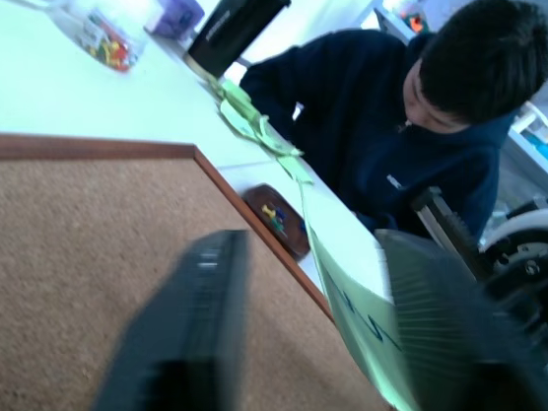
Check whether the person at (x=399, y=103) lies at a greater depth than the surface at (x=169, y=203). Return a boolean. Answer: true
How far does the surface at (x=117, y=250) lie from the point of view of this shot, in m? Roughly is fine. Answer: 0.21 metres
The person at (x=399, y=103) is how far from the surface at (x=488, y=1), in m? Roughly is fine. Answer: 0.23 metres
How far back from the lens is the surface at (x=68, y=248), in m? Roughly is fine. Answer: 0.18 metres
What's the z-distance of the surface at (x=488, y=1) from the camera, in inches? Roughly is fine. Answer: 21 inches
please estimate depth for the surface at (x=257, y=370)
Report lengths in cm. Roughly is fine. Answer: 22 centimetres
